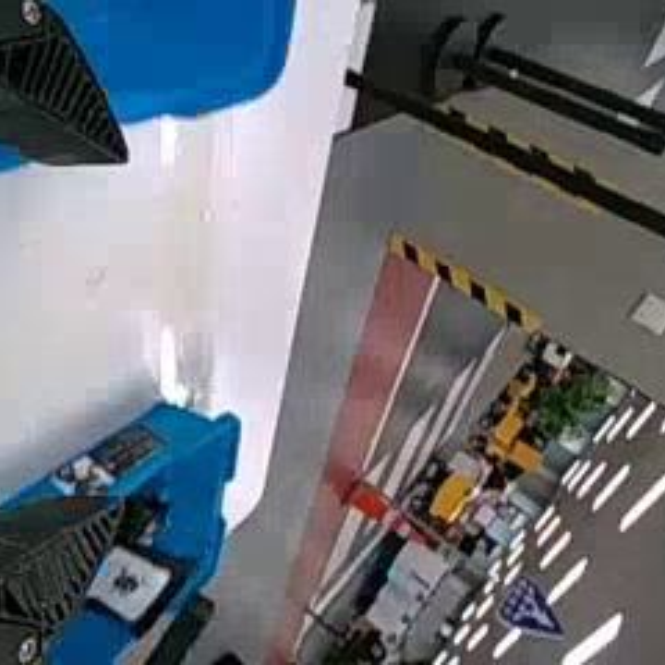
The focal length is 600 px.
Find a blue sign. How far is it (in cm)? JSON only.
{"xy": [525, 613], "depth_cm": 422.9}
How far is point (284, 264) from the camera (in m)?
0.631
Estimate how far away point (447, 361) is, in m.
5.520
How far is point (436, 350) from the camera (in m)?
4.898
